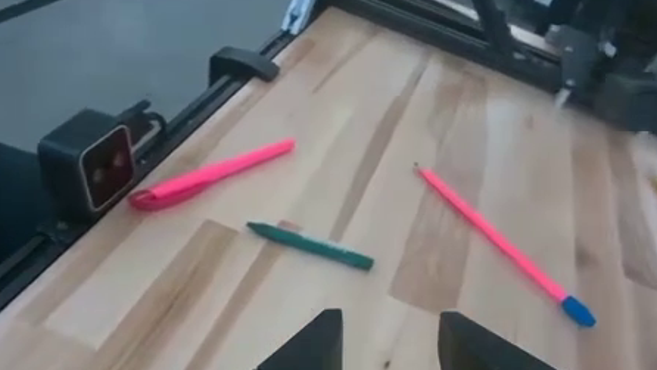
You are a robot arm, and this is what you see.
Operator: With x set to the pink pencil at column 501, row 249's center column, would img[:, :x] contain the green pen at column 314, row 246's center?
A) yes B) no
Robot: A) yes
Operator: Using clock directions with 12 straight ahead, is the pink pencil at column 501, row 249 nearer 3 o'clock or 9 o'clock for someone behind the camera facing the same way?
A) 9 o'clock B) 3 o'clock
Robot: B) 3 o'clock
Operator: Which would a vertical shutter slit moving right-to-left across the frame expose first, the green pen at column 314, row 246 or the pink marker at column 212, row 176?
A) the pink marker B) the green pen
Robot: B) the green pen
Operator: Which side of the pink marker at column 212, row 176 do I nudge, right or left, so it ends up farther from the middle of the image?
A) left B) right
Robot: B) right
